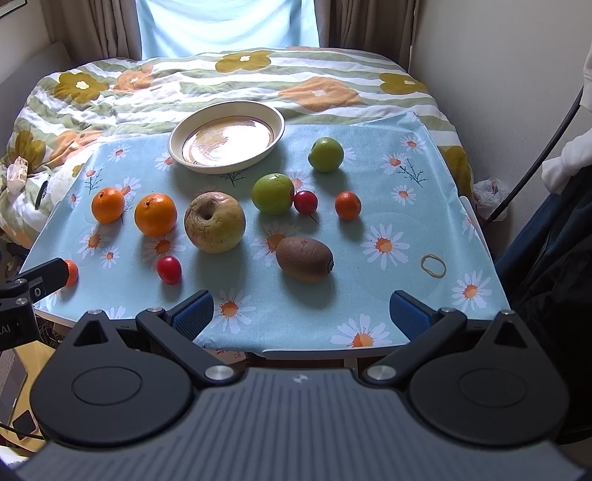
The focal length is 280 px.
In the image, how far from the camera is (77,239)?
33.5 cm

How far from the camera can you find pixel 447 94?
39.46 inches

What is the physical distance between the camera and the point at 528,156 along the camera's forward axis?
600mm

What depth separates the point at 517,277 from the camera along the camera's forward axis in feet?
1.201

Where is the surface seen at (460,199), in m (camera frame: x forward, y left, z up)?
(0.350, -0.233, 0.042)

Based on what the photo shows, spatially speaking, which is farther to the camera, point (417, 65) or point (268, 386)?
point (417, 65)

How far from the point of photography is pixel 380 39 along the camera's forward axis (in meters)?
1.248

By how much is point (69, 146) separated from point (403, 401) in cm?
122.5

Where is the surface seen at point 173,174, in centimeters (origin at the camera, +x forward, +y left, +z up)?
(41.3, 20.6, 8.8)

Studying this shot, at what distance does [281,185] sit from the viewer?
332 mm

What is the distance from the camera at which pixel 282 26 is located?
1328 millimetres

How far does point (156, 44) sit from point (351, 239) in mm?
1814

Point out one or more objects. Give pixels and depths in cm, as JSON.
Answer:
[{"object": "bowl", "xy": [226, 143], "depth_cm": 44.7}]

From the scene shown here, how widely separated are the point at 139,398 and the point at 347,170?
41.1 cm

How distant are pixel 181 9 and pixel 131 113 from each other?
0.892 m

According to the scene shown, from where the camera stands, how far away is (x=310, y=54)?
3.647 feet

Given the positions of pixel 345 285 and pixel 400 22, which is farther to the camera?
pixel 400 22

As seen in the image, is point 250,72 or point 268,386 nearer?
point 268,386
